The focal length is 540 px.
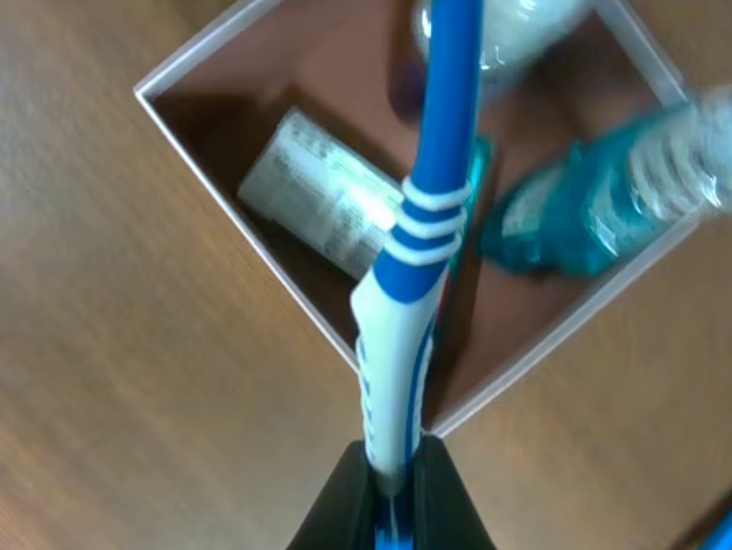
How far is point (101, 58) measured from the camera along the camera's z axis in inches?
12.13

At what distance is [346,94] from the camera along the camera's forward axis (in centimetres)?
31.6

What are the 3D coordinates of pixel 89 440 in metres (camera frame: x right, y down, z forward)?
(-0.159, 0.095, 0.310)

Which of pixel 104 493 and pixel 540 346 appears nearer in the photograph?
pixel 540 346

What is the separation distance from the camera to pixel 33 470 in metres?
0.308

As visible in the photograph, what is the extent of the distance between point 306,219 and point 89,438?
178 mm

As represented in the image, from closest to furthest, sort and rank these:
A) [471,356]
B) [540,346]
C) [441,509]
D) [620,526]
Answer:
[441,509], [540,346], [471,356], [620,526]

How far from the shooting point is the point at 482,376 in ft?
0.835

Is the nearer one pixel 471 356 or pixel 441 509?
pixel 441 509

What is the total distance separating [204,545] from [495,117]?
1.014 ft

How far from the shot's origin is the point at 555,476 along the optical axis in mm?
332

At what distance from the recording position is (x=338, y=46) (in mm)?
315

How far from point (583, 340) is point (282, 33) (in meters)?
0.250

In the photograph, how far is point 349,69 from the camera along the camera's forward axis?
316 mm

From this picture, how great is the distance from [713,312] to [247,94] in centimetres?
32.1

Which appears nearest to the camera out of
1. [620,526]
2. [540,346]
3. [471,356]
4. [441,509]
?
[441,509]

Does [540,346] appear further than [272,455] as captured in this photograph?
No

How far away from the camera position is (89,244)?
1.012 ft

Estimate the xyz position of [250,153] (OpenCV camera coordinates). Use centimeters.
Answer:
(-6.7, -7.0, 31.2)

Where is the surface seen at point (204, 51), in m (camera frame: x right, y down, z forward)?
(-0.068, -0.094, 0.225)

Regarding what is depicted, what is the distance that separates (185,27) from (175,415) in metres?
0.226

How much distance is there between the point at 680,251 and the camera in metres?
0.336

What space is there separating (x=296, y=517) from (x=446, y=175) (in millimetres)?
299
